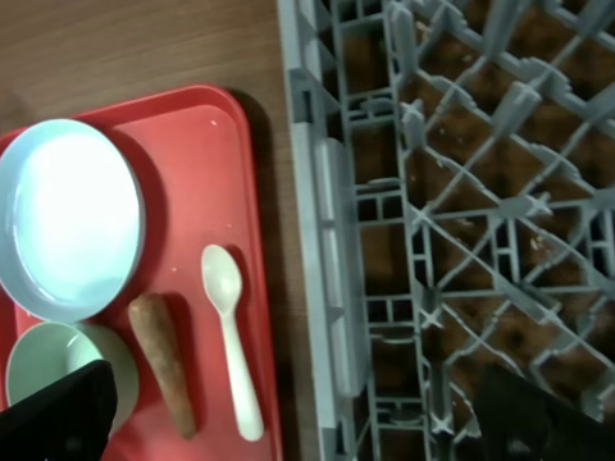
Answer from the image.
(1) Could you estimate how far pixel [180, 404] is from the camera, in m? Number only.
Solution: 0.334
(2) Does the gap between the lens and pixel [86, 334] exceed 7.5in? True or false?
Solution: True.
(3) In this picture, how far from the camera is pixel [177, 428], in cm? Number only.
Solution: 33.7
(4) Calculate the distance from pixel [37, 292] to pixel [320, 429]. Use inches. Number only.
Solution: 12.8
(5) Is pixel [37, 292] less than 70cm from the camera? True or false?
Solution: True.
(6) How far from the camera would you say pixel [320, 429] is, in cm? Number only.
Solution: 21.5
